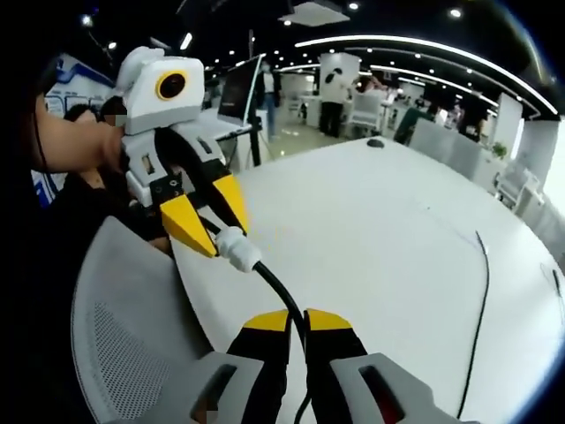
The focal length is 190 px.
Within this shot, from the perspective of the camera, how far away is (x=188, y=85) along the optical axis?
0.113 meters

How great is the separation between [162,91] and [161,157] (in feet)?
0.189

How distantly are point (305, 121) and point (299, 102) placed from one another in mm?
543

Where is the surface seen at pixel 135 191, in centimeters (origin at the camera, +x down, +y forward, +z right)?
(-2.1, 9.9, -11.2)

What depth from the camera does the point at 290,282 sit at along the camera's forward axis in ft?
0.969

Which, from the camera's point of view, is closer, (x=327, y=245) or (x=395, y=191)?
(x=327, y=245)

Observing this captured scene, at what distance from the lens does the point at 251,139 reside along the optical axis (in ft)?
2.326

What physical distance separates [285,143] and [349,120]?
1.193m

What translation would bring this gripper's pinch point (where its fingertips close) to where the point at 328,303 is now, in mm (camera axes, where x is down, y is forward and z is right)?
(67, 138, 54)

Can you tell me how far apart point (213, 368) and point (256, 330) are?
34mm

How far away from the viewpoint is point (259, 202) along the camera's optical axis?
1.528 feet

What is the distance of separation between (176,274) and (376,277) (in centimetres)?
37.9

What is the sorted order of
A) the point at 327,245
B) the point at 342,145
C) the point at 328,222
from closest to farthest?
1. the point at 327,245
2. the point at 328,222
3. the point at 342,145

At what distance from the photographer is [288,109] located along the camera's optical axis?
4.400 meters

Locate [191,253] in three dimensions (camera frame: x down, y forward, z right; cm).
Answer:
(6.8, 34.0, -20.4)

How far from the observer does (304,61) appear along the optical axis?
426.7 cm

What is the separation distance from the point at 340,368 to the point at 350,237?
341 millimetres

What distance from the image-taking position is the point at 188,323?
0.786 feet

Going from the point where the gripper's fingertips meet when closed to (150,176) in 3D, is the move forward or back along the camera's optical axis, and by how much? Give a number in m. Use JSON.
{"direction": "back", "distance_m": 0.021}

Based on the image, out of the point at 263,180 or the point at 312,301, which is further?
the point at 263,180

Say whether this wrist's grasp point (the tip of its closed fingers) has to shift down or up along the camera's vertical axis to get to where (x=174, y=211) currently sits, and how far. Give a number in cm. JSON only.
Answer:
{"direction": "up", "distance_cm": 6.7}

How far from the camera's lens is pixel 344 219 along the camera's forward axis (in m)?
0.413

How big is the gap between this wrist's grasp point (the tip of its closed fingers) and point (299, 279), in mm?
178

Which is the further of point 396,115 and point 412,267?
point 396,115

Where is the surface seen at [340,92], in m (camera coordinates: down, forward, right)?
(-2.405, 2.847, 0.931)

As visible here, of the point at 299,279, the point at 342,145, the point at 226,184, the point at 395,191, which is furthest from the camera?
the point at 342,145

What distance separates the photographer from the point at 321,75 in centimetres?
432.4
